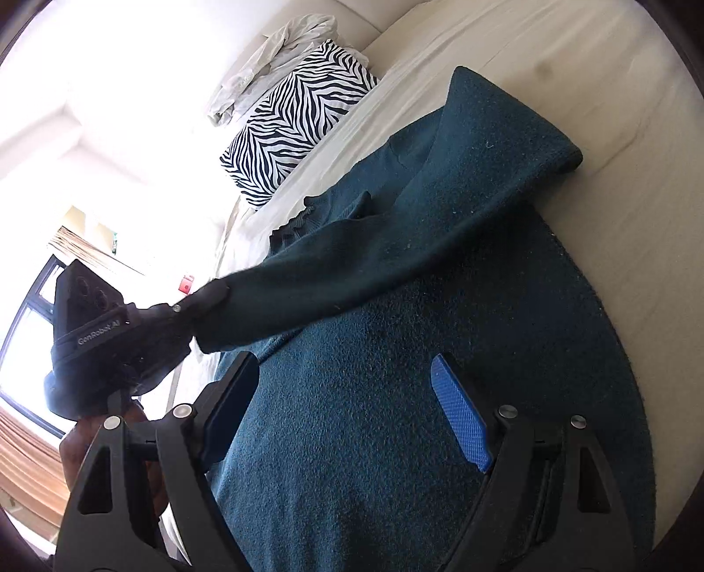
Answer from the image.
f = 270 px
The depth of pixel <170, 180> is 212cm.
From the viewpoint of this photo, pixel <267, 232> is 64cm away.
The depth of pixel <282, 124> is 79cm.
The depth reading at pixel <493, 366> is 13cm.
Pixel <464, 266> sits 17cm from the camera.
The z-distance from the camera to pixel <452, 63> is 31cm.
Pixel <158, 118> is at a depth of 162cm.
